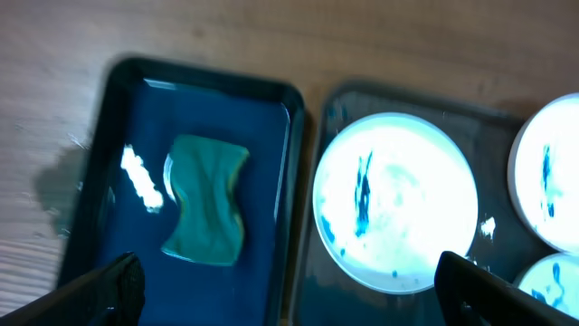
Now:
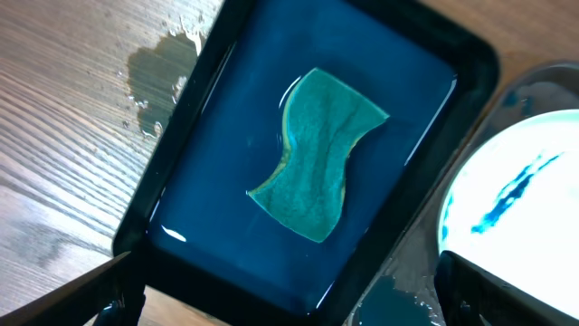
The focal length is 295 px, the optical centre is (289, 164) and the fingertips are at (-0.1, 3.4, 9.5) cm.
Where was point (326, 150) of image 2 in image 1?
[209, 189]
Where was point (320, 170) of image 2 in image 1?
[211, 206]
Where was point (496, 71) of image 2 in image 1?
[300, 96]
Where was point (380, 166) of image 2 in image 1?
[262, 188]
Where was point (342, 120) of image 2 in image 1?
[212, 164]
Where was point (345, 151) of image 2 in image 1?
[221, 184]
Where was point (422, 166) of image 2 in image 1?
[289, 174]
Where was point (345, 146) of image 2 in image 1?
[220, 181]
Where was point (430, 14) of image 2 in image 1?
[241, 79]
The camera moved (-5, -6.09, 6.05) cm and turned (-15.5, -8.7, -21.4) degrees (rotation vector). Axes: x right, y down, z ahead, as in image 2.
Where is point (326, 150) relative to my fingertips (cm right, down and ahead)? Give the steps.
Same point in image 1: (209, 189)
Lens distortion: small
Corrected for the turn = (209, 189) rotated by (15.5, 8.7, 21.4) degrees = (265, 88)
Parallax in y = 88 - 150 = -62 px
Pixels from centre = 88 - 164 = -76 px
Depth = (focal length × move down - pixels from centre × move ahead) / parallax = (295 × (-6.09) - (-76) × 6.05) / (-62) = (-1796.55 - (-459.8)) / (-62) = -1336.75 / (-62) = 21.6 cm
Right of the camera = (x - centre x) × depth / focal length = (326 - 289) × 21.6 / 295 = 2.7 cm
Down from the camera = (y - centre y) × depth / focal length = (150 - 164) × 21.6 / 295 = -1.0 cm
From the fingertips = (right, down, depth) - fingertips = (2.7, -1.0, 21.6) - (-0.1, 3.4, 9.5) = (2.8, -4.4, 12.1) cm
Between the fingers? no
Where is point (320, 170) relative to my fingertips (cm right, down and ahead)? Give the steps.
Same point in image 1: (211, 206)
Lens distortion: small
Corrected for the turn = (211, 206) rotated by (15.5, 8.7, 21.4) degrees = (261, 105)
Parallax in y = 105 - 170 = -65 px
Pixels from centre = 105 - 164 = -59 px
Depth = (focal length × move down - pixels from centre × move ahead) / parallax = (295 × (-6.09) - (-59) × 6.05) / (-65) = (-1796.55 - (-356.95)) / (-65) = -1439.6 / (-65) = 22.1 cm
Right of the camera = (x - centre x) × depth / focal length = (320 - 289) × 22.1 / 295 = 2.3 cm
Down from the camera = (y - centre y) × depth / focal length = (170 - 164) × 22.1 / 295 = 0.4 cm
From the fingertips = (right, down, depth) - fingertips = (2.3, 0.4, 22.1) - (-0.1, 3.4, 9.5) = (2.4, -3.0, 12.6) cm
Between the fingers? no
